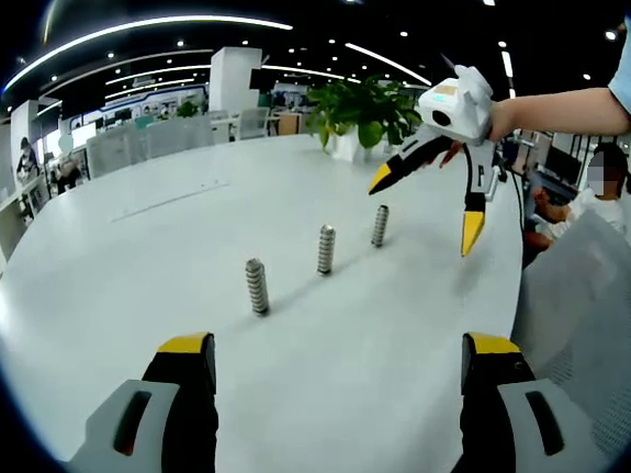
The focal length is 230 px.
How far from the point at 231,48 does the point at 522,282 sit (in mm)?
5786

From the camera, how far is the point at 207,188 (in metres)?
0.476

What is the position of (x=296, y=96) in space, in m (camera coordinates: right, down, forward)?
(-0.565, -3.787, 5.457)

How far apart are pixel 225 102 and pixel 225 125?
2.225 m

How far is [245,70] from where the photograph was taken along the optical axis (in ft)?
13.342

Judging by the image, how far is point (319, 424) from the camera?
12.0cm

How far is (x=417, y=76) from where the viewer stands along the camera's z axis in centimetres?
465.3

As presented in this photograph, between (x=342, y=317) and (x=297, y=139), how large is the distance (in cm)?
103.6

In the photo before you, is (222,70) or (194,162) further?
(222,70)

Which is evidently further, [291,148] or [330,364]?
[291,148]

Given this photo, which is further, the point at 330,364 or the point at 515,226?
the point at 515,226

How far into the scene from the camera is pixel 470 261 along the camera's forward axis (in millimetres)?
282

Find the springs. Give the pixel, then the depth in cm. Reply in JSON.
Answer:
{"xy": [327, 249], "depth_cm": 23.8}

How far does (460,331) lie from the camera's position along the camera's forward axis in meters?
0.183

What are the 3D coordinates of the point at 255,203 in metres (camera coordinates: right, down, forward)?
(-0.110, -0.060, 0.412)

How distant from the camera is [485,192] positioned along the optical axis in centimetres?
19.2

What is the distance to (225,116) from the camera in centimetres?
323.4

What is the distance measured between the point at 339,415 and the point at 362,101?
0.684m
